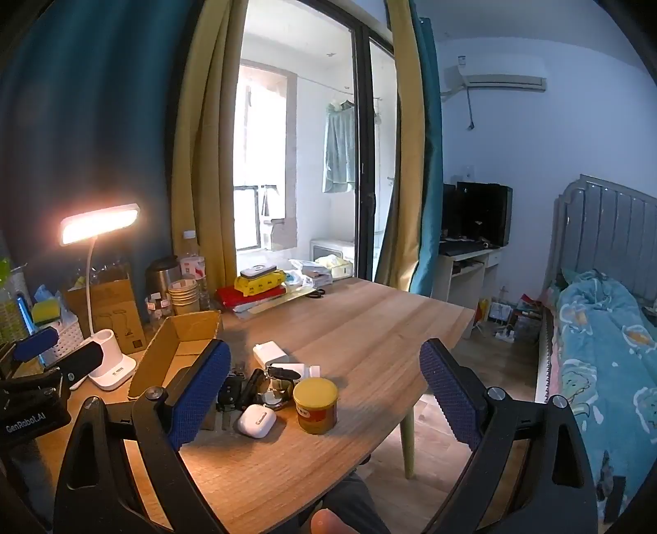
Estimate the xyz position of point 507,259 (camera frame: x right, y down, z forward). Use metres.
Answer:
(1.538, -0.066, 1.725)

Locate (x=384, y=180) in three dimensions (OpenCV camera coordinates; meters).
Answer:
(0.492, -0.713, 1.955)

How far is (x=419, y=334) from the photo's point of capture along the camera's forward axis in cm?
51.4

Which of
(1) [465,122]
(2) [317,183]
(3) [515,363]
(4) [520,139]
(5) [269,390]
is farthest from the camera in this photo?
(2) [317,183]

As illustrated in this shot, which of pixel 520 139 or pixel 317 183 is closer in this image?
pixel 520 139

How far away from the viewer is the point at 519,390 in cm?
105.5

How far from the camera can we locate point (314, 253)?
2.773 m

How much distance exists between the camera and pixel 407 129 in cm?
112.3

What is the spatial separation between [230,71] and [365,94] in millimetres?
893

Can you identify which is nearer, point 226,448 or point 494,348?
point 226,448

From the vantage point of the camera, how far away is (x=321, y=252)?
2718 millimetres

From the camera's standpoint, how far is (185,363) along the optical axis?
40.8cm

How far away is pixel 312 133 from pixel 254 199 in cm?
85.6

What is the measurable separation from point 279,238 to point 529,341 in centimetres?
250.3

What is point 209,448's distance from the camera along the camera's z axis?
0.243 meters

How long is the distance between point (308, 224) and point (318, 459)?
2.553m

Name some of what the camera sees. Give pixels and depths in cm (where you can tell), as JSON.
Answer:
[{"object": "yellow-lidded can", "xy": [316, 404], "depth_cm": 27.2}, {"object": "dark key fob", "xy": [229, 390], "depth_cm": 34.4}, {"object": "lit white desk lamp", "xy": [109, 369]}, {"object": "open cardboard box", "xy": [172, 353], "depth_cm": 42.2}, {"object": "black watch", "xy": [281, 384], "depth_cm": 35.5}, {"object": "white charger", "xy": [270, 353], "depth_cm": 43.0}]

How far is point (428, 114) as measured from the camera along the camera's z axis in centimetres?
106.5
